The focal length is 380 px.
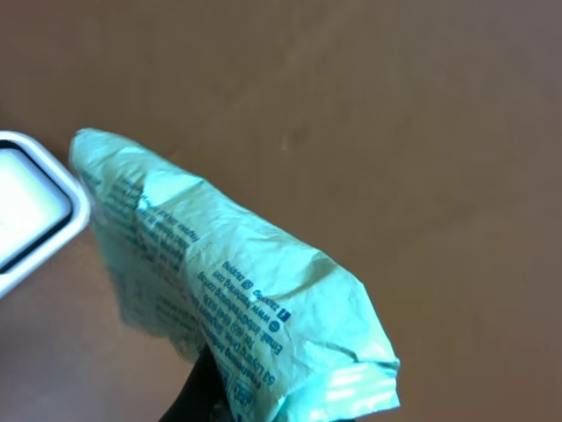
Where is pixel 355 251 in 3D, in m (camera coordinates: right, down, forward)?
(0.054, 0.030, 0.280)

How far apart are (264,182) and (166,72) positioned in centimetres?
9.9

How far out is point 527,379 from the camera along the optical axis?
294 millimetres

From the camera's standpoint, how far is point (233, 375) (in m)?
0.066

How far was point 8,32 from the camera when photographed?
0.279 m

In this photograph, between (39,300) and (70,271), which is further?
(70,271)

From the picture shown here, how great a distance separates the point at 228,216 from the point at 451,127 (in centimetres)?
16.9

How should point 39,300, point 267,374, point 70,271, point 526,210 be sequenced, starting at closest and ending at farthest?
point 267,374 → point 526,210 → point 39,300 → point 70,271

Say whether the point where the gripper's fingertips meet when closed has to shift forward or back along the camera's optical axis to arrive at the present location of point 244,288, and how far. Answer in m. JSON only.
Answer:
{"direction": "back", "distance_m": 0.025}

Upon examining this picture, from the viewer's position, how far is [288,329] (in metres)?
0.064

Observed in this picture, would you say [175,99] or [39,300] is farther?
[39,300]

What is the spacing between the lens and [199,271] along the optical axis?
0.249 feet

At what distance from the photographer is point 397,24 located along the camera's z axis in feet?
0.621

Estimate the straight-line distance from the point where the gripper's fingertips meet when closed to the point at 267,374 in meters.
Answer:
0.034

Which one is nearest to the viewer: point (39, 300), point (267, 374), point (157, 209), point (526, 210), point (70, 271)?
point (267, 374)

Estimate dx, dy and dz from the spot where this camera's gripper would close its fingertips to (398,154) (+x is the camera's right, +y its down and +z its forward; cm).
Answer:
(7.3, -6.8, 13.2)

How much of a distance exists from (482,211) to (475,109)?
64mm

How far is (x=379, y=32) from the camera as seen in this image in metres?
0.194

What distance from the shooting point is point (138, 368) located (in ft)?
1.091

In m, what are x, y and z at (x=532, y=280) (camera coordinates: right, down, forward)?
(0.159, 0.044, 0.244)

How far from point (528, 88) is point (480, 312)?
0.158 m

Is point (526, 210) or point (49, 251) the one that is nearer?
point (526, 210)

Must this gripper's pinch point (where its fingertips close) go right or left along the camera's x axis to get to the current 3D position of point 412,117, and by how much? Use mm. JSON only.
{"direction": "right", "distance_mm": 76}

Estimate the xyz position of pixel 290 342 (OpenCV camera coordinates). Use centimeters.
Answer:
(0.2, 2.2, 6.3)

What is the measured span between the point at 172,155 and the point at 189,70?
0.070 meters

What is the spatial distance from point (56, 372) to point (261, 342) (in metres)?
0.302

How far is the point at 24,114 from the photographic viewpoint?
324mm
